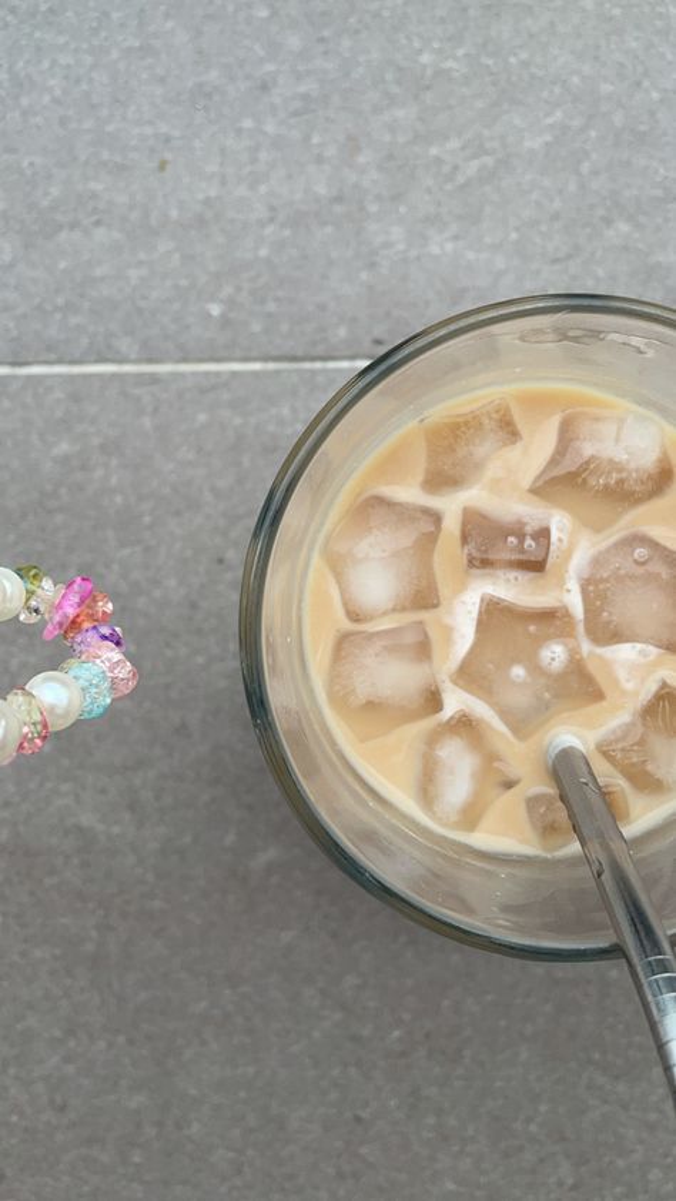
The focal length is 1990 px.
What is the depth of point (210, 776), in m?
0.286
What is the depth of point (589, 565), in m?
0.264
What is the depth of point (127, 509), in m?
0.288
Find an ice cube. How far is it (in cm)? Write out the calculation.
Location: (526, 663)
Opposite edges: (478, 618), (579, 708)
Size in pixels = sqrt((579 - 478)^2 + (708 - 618)^2) = 135 px
Physical size ≈ 1.8 cm
Distance = focal length * physical size / size in pixels = 1990 * 1.8 / 135 = 26.5 cm
